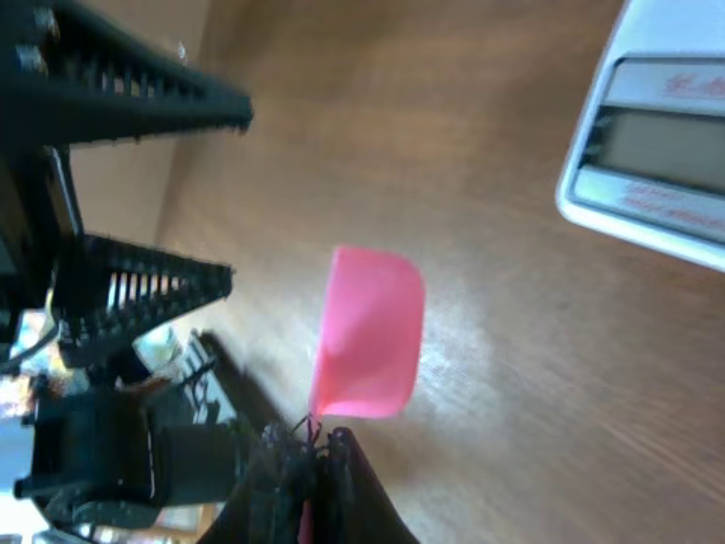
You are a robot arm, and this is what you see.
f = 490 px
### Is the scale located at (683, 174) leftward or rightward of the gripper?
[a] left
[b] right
[b] right

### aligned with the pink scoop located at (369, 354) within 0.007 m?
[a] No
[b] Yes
[a] No

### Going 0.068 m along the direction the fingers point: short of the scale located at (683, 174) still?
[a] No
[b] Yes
[b] Yes

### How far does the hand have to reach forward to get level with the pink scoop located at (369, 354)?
0.013 m.

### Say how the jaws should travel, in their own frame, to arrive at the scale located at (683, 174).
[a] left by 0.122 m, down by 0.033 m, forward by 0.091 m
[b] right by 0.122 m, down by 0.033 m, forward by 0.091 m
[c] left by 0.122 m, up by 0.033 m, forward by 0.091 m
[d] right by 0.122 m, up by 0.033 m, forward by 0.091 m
[d] right by 0.122 m, up by 0.033 m, forward by 0.091 m

